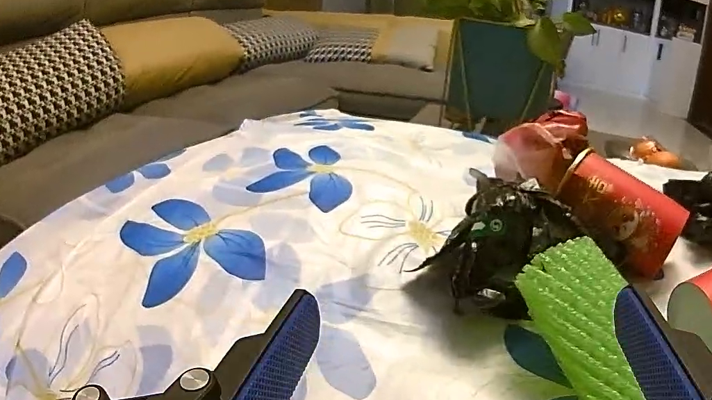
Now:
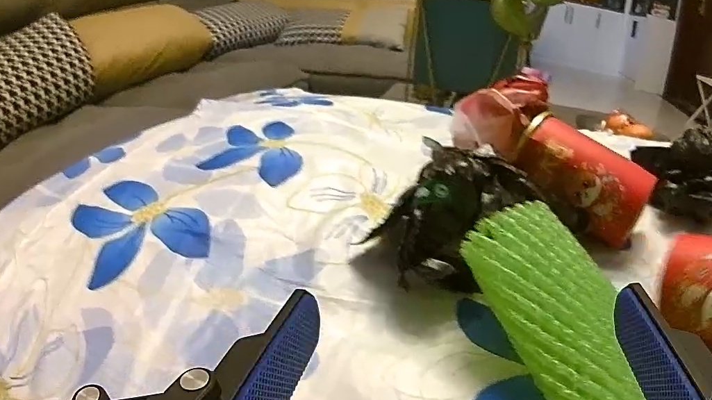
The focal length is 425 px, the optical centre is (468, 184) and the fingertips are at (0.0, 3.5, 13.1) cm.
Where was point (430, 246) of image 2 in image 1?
[481, 276]
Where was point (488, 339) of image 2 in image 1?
[534, 362]
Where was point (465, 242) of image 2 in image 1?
[520, 275]
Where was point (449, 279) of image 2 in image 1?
[501, 307]
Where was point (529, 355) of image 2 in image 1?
[576, 378]
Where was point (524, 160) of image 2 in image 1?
[567, 193]
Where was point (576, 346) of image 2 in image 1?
[619, 370]
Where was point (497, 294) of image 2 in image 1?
[548, 323]
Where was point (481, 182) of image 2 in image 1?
[530, 216]
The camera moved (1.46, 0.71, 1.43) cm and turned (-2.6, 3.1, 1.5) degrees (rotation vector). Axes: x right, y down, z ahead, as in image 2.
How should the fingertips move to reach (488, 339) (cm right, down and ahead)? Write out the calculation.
Same point in image 1: (534, 362)
Lens distortion: too large to triangulate
Depth by eye ≈ 18.7 cm
Right of the camera ≈ 0.9 cm
Down from the camera ≈ 7.1 cm
Offset = (right, down, depth) - fingertips = (0.9, 7.1, 18.7) - (0.0, 3.5, 13.1) = (0.9, 3.6, 5.6) cm
Would the fingertips close on that exact spot? no
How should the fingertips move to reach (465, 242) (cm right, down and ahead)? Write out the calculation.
Same point in image 1: (520, 275)
Lens distortion: small
With the camera's turn undone = (520, 275) rotated by (2.6, -3.1, -1.5) degrees = (499, 254)
Disparity in x = 499 - 465 = 34 px
Pixels from centre = 499 - 468 = 31 px
Depth = (focal length * move right - pixels from centre * move ahead) / disparity = (425 * 1.46 - 31 * 1.43) / 34 = (620.5 - 44.33) / 34 = 576.17 / 34 = 16.9 cm
Right of the camera = (x - centre x) * depth / focal length = (465 - 468) * 16.9 / 425 = -0.1 cm
Down from the camera = (y - centre y) * depth / focal length = (242 - 184) * 16.9 / 425 = 2.3 cm
Offset = (right, down, depth) - fingertips = (-0.1, 2.3, 16.9) - (0.0, 3.5, 13.1) = (-0.1, -1.2, 3.8) cm
Would the fingertips close on that exact spot? no
